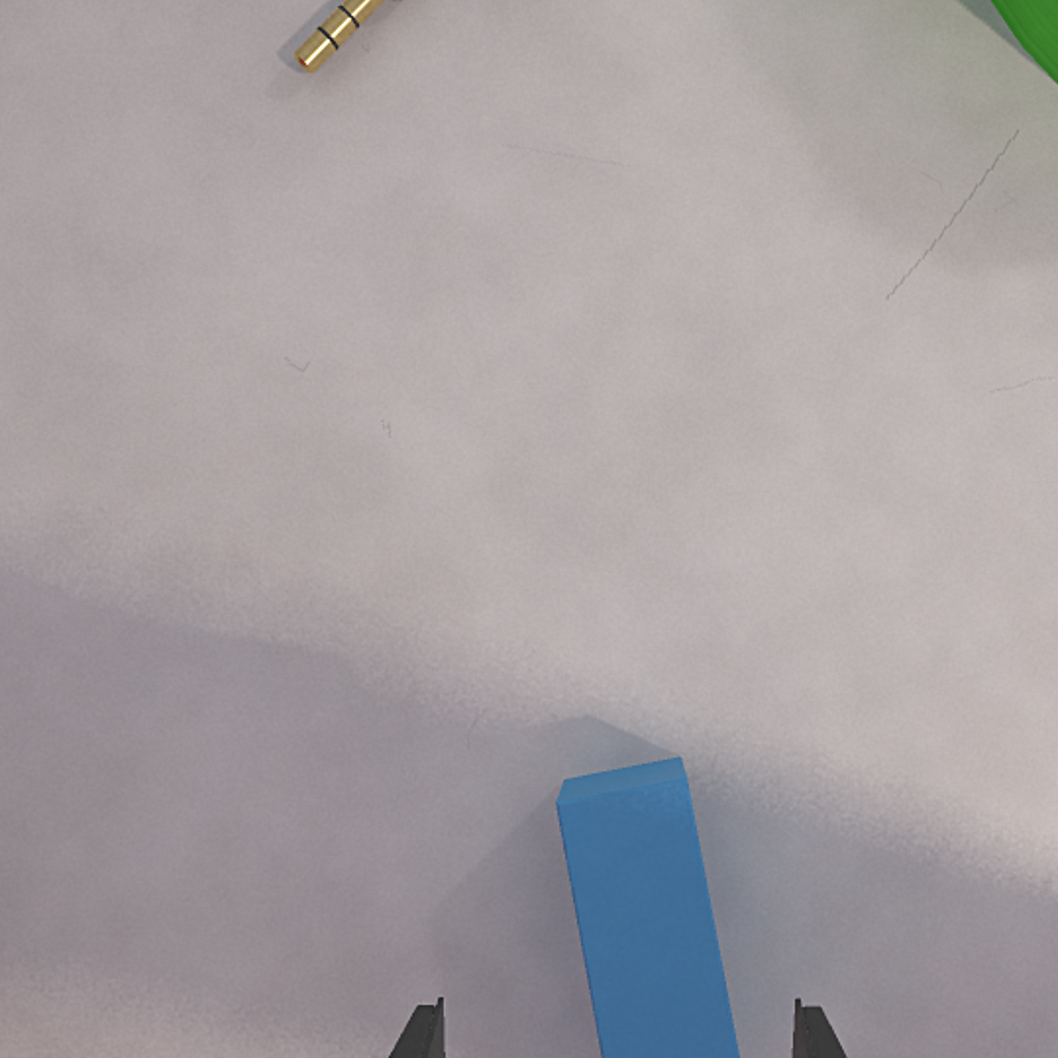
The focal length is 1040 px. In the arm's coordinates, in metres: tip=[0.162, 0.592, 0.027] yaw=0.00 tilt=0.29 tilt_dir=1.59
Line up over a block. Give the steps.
Block: at (644, 913)
Where the gripper would land: (624, 884)
Error right in the image ≈ 0.004 m
Error up in the image ≈ -0.007 m
Image right, in the arm's axes = (cos(yaw), sin(yaw)) = (cos(0.00), sin(0.00)) = (1.000, 0.000)
Image up, in the arm's axes = (-sin(yaw), cos(yaw)) = (0.000, 1.000)
Move = error right × image right + error up × image up = 0.004 × (1.000, 0.000) + (-0.007) × (0.000, 1.000) = (0.004, -0.007) m
New position = tip + move = (0.162, 0.592) + (0.004, -0.007) = (0.166, 0.585) m
Distance to move = √(0.004² + (-0.007)²) = 0.008 m
Already lined up (within 0.02 m)? 0.008 < 0.02, so yes
